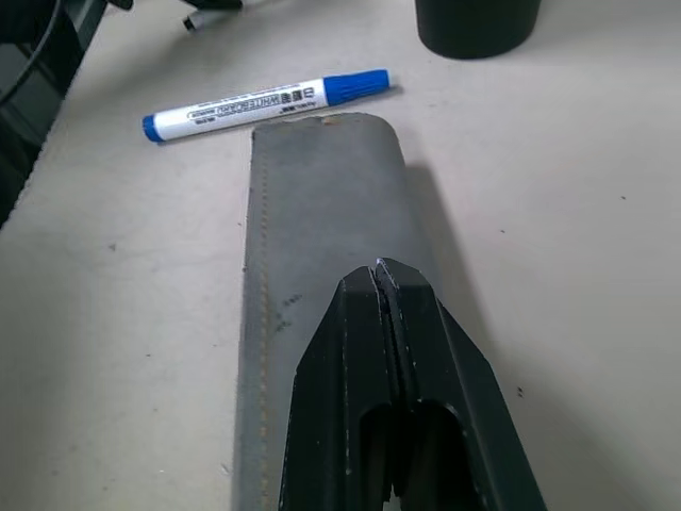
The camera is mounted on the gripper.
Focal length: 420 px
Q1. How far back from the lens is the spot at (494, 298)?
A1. 13.8 cm

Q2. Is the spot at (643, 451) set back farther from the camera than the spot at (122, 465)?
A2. no

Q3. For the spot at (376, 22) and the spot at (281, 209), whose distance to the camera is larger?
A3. the spot at (376, 22)

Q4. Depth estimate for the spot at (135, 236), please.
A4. 19.3 cm

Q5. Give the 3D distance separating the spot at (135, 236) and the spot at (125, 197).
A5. 3.2 cm

